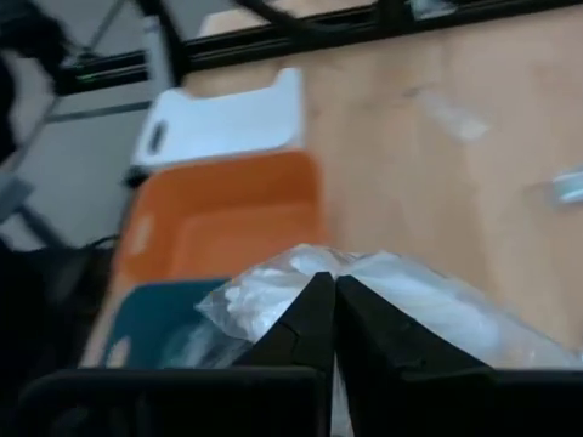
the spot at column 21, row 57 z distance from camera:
661 millimetres
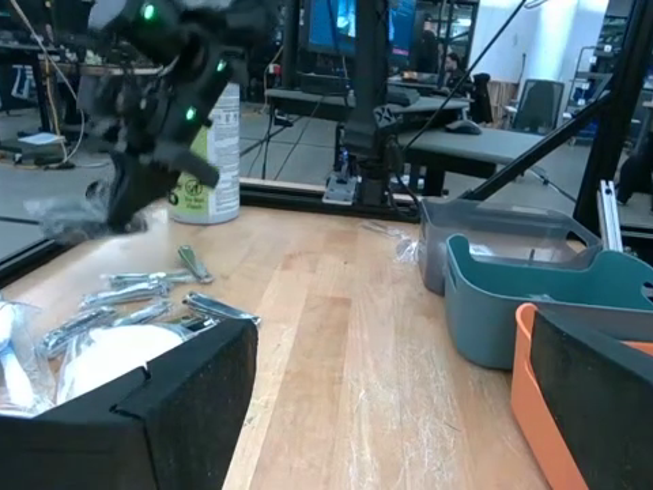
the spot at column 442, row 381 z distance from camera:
359 millimetres
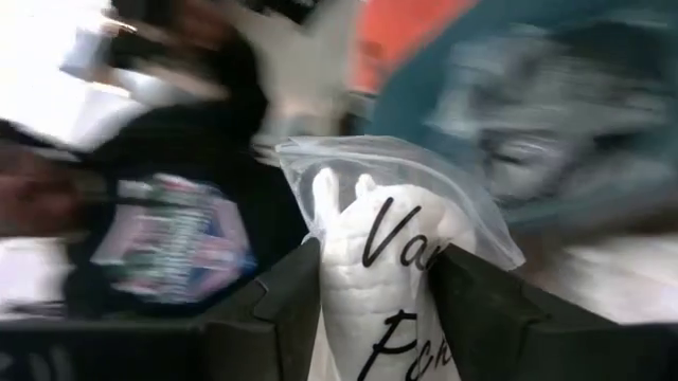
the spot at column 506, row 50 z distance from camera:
207 millimetres
